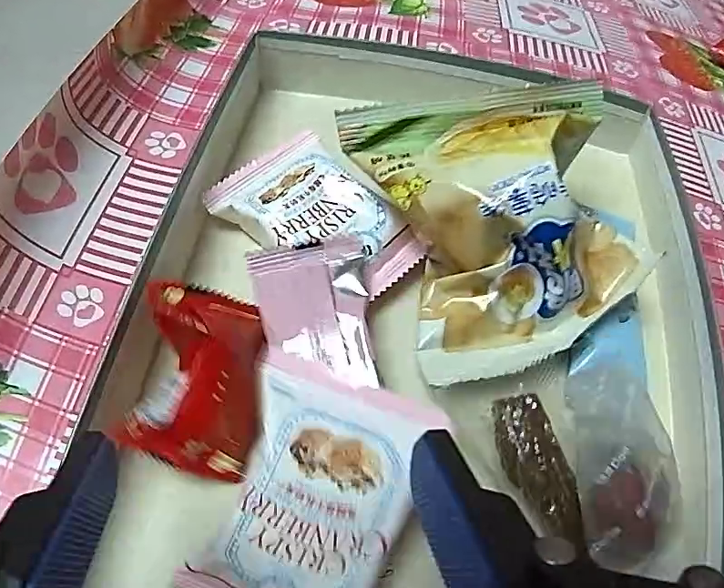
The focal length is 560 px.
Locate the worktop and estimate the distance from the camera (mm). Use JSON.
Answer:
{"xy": [577, 15], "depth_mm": 362}

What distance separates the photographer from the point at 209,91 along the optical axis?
272 mm

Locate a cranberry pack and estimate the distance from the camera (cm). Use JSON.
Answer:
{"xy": [313, 511], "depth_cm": 15.2}

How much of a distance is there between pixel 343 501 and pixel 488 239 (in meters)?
0.093

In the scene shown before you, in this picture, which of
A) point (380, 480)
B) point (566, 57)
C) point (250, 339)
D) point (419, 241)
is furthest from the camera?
point (566, 57)

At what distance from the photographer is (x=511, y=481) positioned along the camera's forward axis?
0.544 ft

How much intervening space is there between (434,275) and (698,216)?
0.173 metres

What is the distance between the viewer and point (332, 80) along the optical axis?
10.62 inches

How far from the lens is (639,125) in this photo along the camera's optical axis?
0.258 meters

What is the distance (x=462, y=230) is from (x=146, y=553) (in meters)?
0.145

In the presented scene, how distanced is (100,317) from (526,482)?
6.38 inches

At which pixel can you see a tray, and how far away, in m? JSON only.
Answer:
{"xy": [688, 265], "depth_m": 0.204}

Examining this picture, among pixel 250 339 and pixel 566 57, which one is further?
pixel 566 57

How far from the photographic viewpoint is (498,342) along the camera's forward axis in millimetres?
184

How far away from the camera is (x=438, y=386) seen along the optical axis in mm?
176

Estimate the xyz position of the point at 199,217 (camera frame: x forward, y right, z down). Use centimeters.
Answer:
(21.5, -6.4, -3.1)

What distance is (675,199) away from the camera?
219mm

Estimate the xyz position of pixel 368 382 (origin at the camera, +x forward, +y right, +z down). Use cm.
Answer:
(16.9, 0.2, 2.7)

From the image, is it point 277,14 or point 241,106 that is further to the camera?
point 277,14

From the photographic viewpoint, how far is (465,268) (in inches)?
7.32
